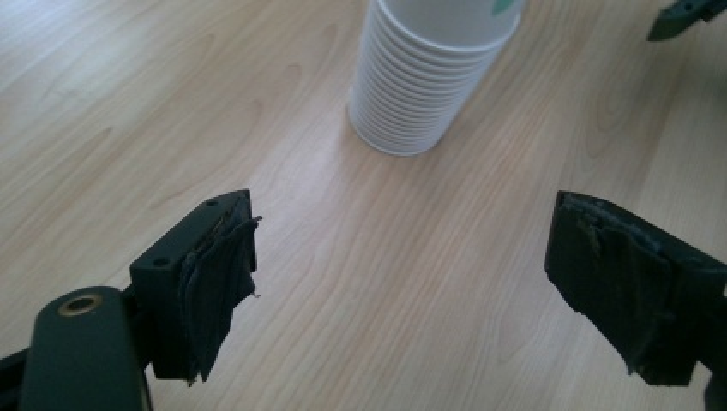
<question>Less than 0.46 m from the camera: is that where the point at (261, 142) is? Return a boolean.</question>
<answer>True</answer>
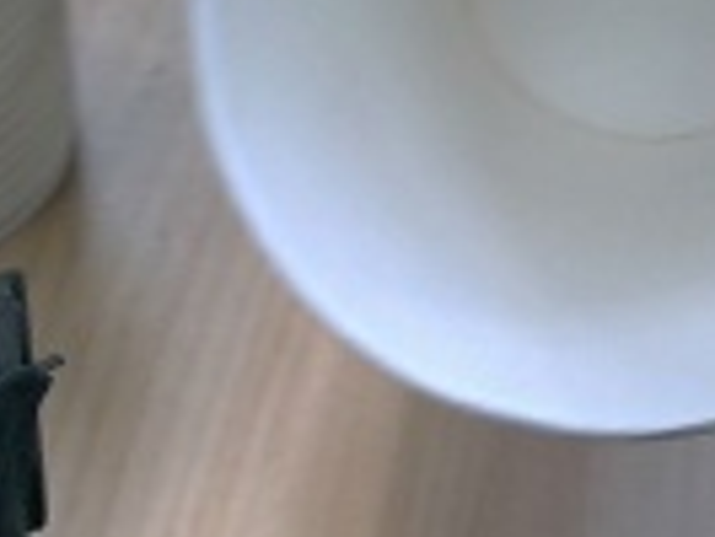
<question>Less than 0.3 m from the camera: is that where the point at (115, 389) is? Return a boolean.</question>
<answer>True</answer>
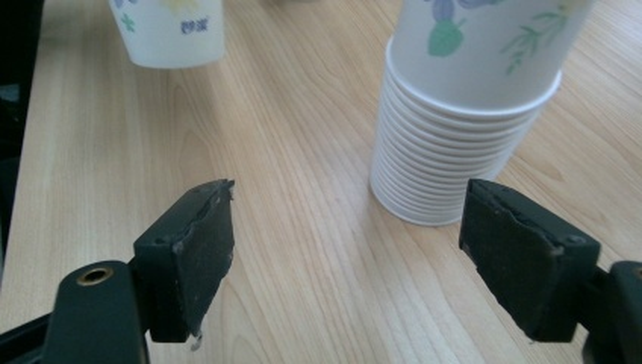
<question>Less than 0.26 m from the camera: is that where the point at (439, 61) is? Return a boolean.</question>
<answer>True</answer>
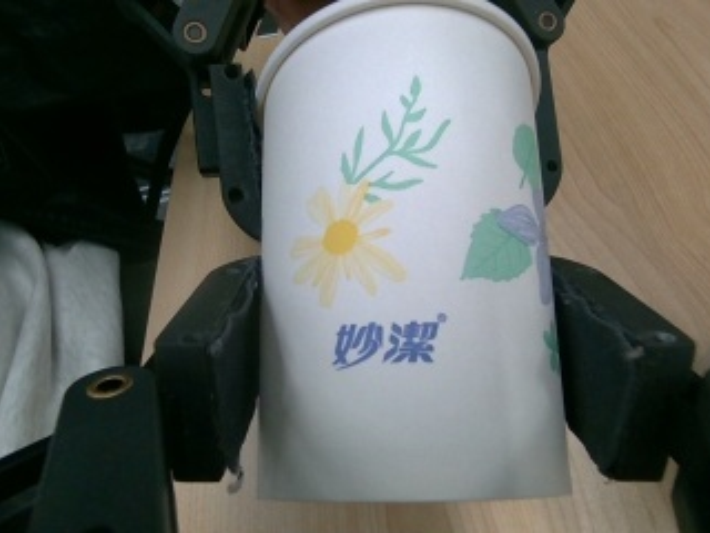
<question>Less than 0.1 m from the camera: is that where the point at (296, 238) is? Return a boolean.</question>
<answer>True</answer>
